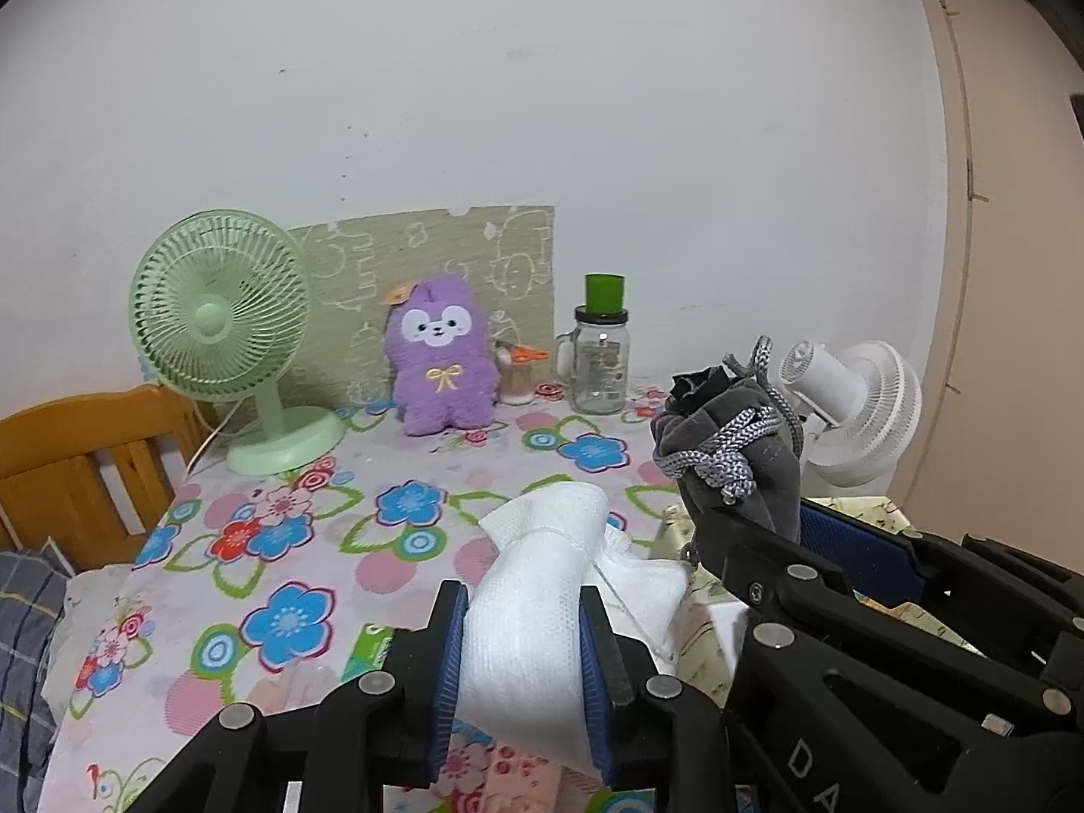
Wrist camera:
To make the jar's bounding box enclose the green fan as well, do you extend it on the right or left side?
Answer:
Left
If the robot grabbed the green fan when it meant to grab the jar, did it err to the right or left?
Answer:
Left
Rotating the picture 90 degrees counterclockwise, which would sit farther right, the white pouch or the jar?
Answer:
The white pouch
